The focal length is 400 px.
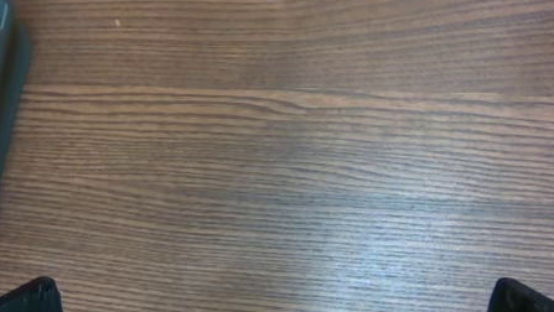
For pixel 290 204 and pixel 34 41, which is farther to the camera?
pixel 34 41

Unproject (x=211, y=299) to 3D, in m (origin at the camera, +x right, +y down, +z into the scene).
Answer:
(-0.037, 0.081, 0.226)

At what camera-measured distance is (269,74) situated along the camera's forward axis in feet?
0.908

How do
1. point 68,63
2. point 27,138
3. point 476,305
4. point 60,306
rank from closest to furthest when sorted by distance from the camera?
point 60,306 → point 476,305 → point 27,138 → point 68,63

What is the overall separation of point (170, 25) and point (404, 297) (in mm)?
242

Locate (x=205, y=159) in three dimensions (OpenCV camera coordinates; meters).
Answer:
(-0.046, 0.002, 0.257)

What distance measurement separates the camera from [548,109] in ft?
0.847

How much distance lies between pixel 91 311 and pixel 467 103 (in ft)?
0.864

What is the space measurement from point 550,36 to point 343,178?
0.585 feet

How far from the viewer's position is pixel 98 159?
260 millimetres

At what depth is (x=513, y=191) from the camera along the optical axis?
240mm

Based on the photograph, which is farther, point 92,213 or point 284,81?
point 284,81

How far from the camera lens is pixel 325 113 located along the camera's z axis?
0.867 feet

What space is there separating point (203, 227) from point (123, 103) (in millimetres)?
106

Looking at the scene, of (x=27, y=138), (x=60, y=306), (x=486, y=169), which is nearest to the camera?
(x=60, y=306)

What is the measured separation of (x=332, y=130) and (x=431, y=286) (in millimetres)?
108

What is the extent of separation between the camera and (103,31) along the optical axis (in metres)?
0.298

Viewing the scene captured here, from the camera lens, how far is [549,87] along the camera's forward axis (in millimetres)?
264

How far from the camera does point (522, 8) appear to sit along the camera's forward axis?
0.288 m

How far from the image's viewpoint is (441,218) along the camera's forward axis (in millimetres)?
236

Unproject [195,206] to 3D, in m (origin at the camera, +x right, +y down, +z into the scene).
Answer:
(-0.050, 0.031, 0.246)

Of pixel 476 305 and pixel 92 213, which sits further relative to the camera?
pixel 92 213
